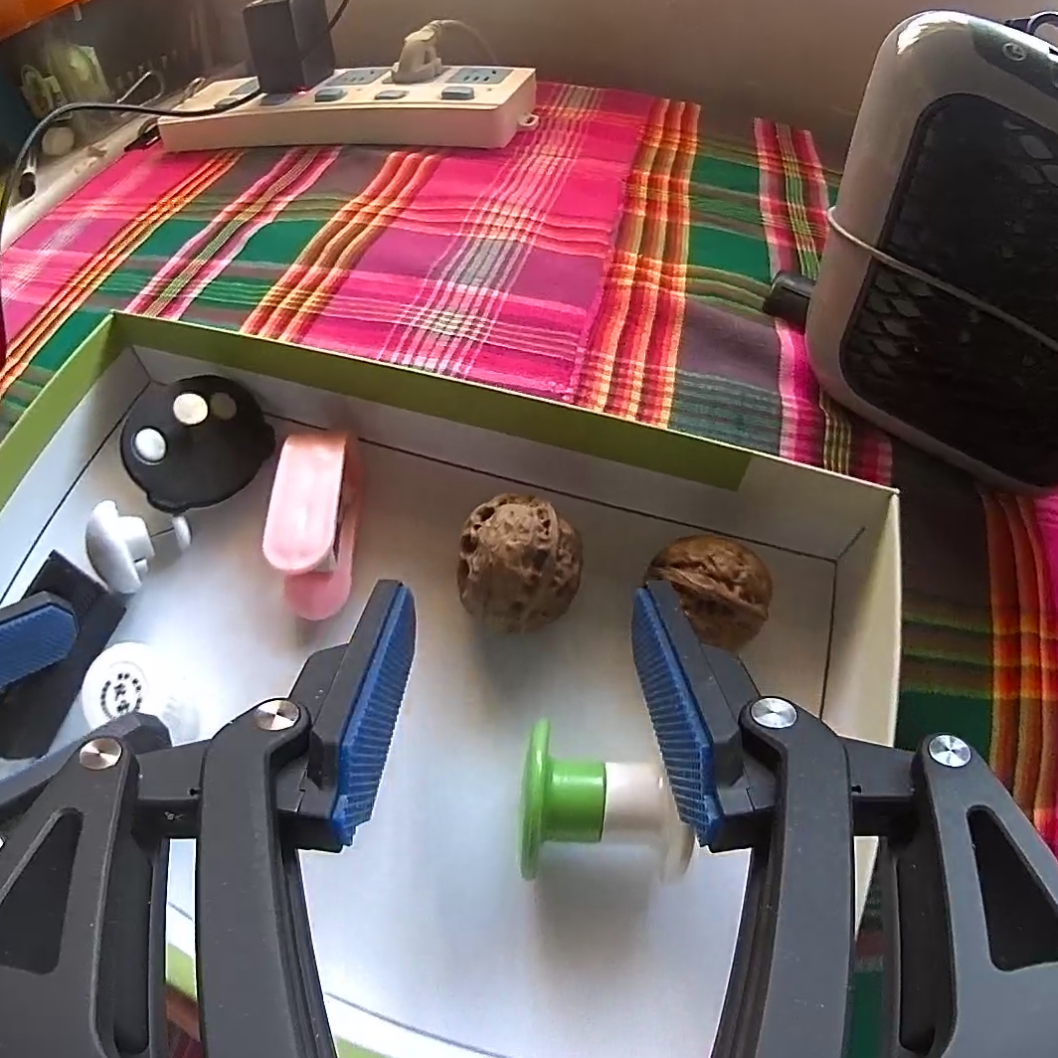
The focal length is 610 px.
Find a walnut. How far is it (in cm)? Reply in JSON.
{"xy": [519, 573], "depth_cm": 12.4}
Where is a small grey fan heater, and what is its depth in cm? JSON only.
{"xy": [1021, 245], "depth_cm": 10.6}
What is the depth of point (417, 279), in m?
0.223
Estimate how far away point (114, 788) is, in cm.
5.6
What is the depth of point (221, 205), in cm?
27.9
